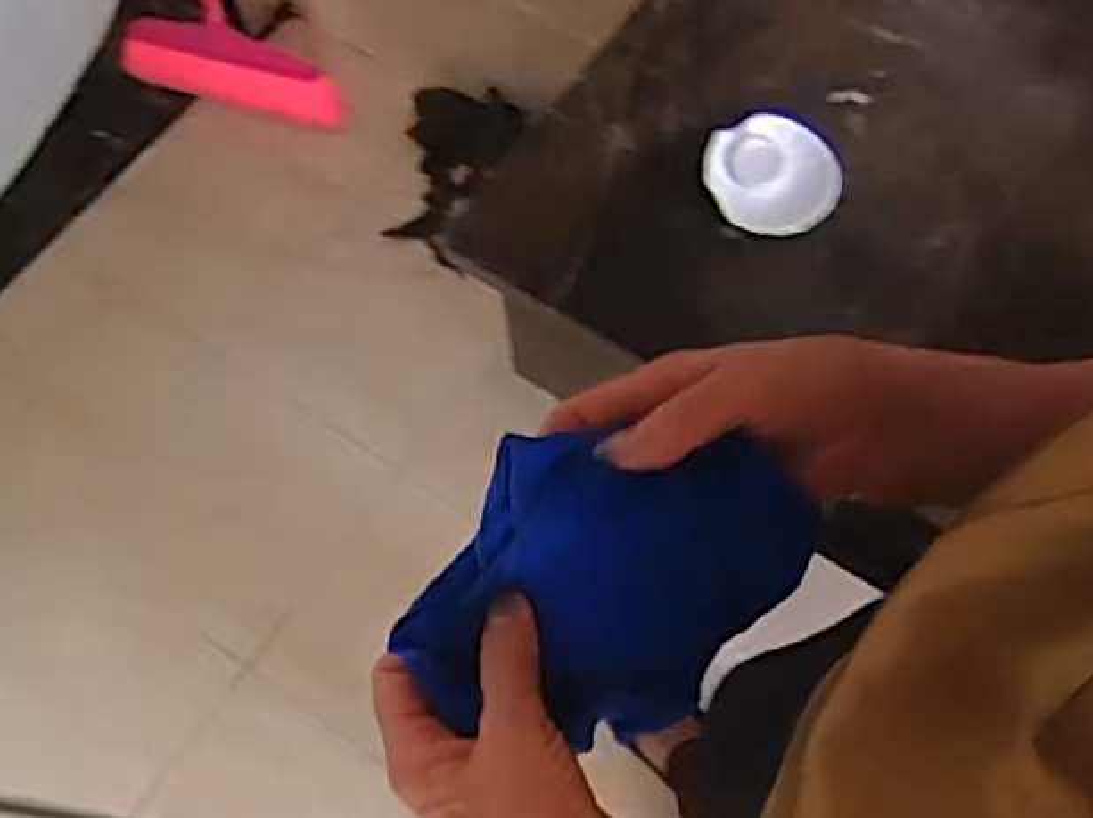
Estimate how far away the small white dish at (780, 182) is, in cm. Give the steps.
Endpoints: (700, 175), (842, 175)
True span ≈ 9.5 cm
Span in the image = 842 - 700 = 142 px
Focal length ≈ 1120 px
Depth = focal length × true span / span in the image = 1120 × 9.5 / 142 = 74.9 cm
